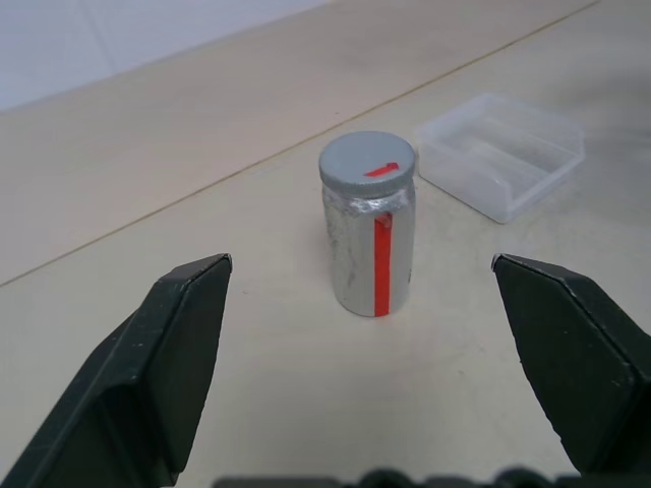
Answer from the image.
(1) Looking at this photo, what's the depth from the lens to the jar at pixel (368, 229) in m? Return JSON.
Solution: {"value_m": 0.194}
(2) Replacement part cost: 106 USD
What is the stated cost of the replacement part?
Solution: 106 USD
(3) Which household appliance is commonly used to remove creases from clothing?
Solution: An iron.
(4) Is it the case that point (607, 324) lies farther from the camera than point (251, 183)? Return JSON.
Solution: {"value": false}
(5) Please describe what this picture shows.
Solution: A silver jar with a grey lid and red markings stands on a pale surface between two dark gripper fingers, with a clear plastic container behind it.
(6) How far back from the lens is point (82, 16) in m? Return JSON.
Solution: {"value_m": 0.511}
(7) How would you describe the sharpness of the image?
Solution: Slightly soft and grainy.
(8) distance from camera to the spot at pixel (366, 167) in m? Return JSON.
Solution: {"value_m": 0.187}
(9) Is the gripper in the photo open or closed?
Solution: The gripper is open.
